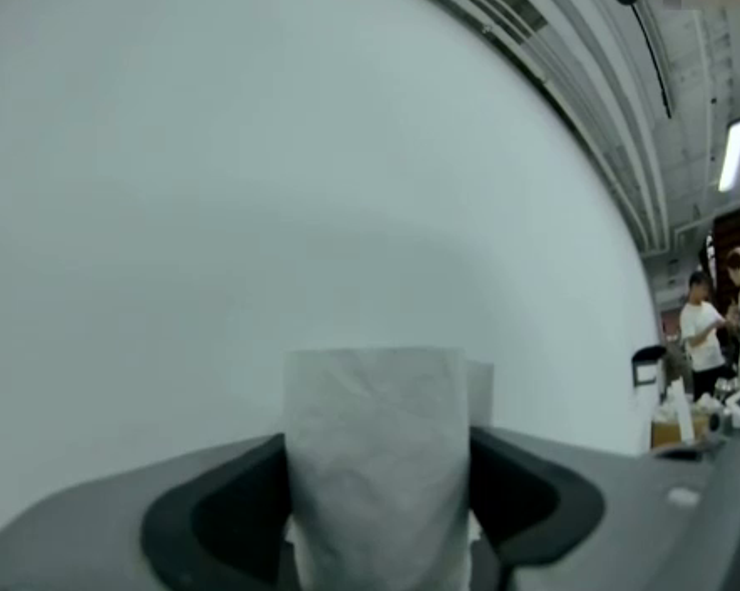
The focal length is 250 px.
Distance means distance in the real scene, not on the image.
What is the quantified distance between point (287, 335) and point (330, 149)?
16.6cm

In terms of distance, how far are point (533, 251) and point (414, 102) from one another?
0.955ft

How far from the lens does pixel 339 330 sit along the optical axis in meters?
0.170

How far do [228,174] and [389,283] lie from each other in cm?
14.5

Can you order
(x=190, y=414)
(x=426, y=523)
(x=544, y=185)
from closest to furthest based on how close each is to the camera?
(x=426, y=523) → (x=190, y=414) → (x=544, y=185)

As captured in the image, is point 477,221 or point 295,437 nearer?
point 295,437

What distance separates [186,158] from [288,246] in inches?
3.87

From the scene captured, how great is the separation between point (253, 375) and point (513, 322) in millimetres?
292

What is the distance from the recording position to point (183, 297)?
12.4 centimetres

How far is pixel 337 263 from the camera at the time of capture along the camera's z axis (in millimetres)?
182

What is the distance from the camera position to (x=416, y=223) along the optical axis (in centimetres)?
23.8

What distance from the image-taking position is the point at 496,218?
32.9 centimetres

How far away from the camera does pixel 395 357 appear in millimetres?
79

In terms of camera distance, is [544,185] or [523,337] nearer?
[523,337]

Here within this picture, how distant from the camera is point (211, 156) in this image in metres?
0.151

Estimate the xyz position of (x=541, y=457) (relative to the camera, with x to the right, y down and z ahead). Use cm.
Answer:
(5.4, 5.0, 6.1)

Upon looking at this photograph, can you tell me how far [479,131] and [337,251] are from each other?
1.327 feet

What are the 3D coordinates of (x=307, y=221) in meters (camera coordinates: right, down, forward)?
(-0.046, -0.054, 0.178)

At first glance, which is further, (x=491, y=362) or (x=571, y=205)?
(x=571, y=205)

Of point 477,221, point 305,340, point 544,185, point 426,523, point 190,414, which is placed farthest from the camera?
point 544,185

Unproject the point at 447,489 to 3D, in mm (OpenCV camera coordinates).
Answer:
(29, 72, 77)

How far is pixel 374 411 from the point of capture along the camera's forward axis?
0.076m

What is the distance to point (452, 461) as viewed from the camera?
0.078 metres
